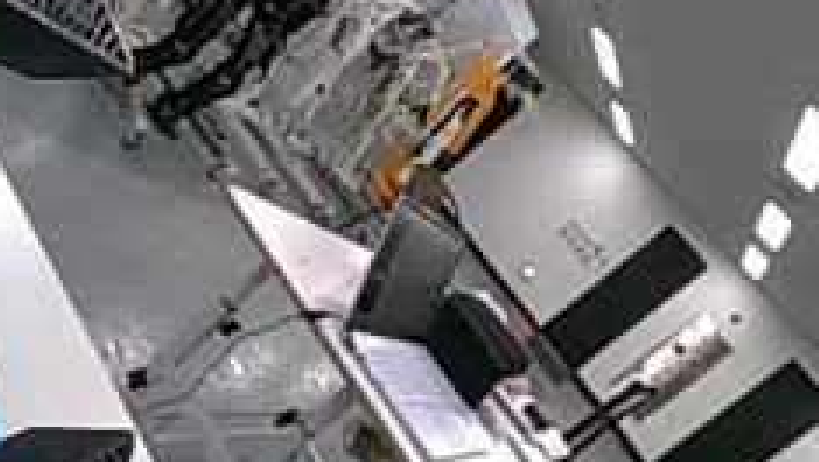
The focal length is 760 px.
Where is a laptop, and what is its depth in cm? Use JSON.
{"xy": [425, 246], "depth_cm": 133.4}
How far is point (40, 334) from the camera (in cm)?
48.9
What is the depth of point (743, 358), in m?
7.64
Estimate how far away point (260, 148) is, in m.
4.47
